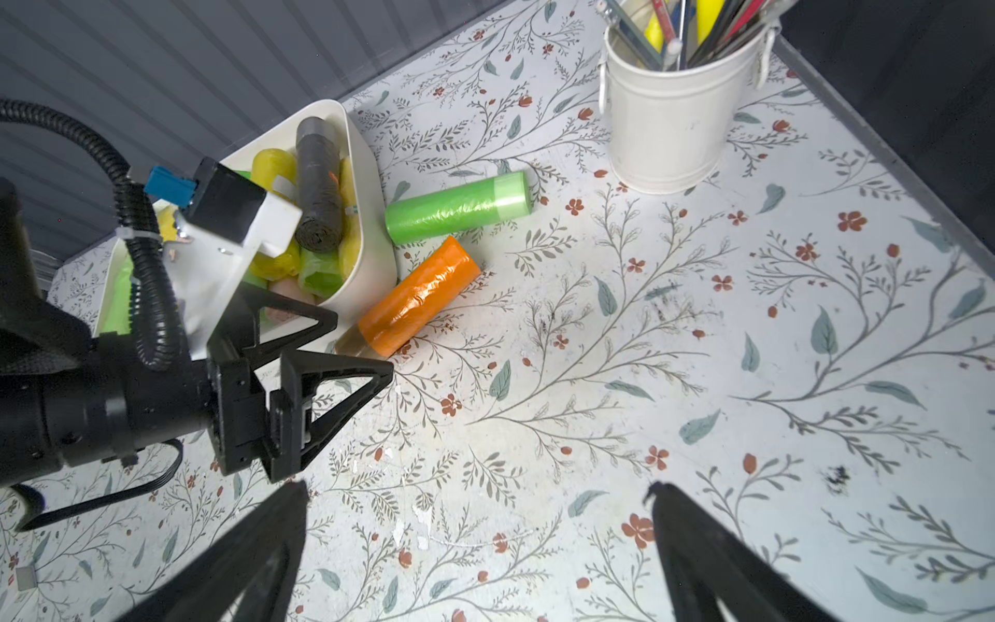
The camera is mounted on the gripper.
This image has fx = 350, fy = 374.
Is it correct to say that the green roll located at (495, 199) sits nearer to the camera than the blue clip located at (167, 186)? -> no
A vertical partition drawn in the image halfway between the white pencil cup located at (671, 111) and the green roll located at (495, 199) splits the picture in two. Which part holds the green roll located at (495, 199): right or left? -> left
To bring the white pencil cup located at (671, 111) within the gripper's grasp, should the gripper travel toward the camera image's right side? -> yes
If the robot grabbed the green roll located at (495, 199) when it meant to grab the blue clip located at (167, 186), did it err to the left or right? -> right
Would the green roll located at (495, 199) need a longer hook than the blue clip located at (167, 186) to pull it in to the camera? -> yes
